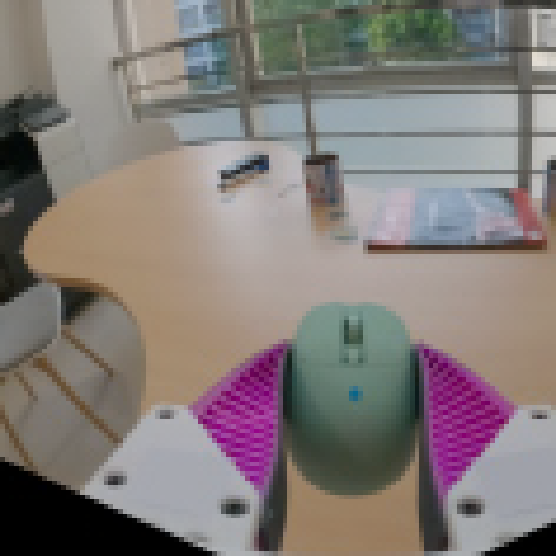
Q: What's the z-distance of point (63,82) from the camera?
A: 2.07 metres
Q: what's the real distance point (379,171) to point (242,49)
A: 1.06 metres
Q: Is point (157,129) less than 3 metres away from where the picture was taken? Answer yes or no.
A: yes
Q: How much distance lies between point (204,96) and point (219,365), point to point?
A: 2.39 metres
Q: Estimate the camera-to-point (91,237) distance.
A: 0.89 metres
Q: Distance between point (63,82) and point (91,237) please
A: 1.82 metres
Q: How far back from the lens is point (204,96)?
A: 2.47 metres
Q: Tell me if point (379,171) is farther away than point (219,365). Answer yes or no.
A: yes
